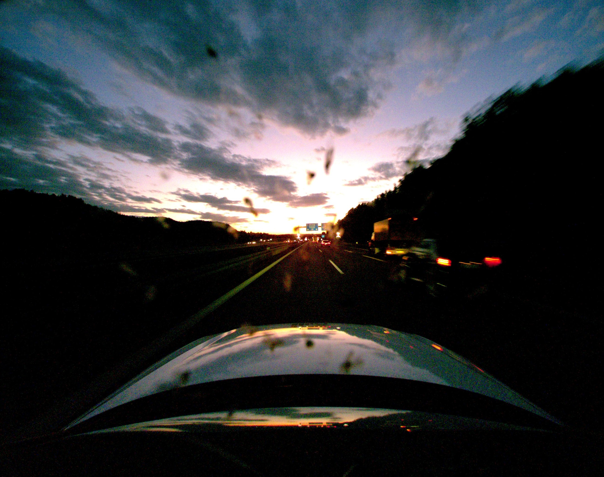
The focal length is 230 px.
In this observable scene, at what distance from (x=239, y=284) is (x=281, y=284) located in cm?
144

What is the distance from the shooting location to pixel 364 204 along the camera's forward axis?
2992 inches

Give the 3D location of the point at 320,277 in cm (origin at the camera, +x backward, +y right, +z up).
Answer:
(-893, 56, -157)

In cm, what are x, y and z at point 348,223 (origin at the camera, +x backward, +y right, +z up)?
(-7464, 1384, 457)

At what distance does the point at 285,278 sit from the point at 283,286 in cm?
155

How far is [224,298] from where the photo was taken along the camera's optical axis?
588 centimetres

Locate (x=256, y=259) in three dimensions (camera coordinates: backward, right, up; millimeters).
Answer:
(-15661, -3421, -1496)

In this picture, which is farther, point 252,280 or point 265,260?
point 265,260

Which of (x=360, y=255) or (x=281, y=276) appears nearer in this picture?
(x=281, y=276)

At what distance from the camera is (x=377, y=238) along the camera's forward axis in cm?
1874

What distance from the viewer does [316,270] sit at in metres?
11.0

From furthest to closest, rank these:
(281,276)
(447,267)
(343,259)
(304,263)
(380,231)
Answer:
(380,231), (343,259), (304,263), (281,276), (447,267)

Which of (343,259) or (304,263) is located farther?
(343,259)

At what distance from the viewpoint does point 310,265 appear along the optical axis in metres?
13.0

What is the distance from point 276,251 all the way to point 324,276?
15.1 meters

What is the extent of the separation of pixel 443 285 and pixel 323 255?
16.5 metres

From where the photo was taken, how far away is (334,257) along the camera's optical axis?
18757 mm

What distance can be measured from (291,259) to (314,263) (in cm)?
313

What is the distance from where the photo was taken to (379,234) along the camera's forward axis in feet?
60.2

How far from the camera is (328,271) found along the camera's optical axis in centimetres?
1052

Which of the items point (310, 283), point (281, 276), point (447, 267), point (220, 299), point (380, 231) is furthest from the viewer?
point (380, 231)

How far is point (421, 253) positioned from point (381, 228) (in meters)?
11.9

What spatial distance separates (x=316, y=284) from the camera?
7.60m
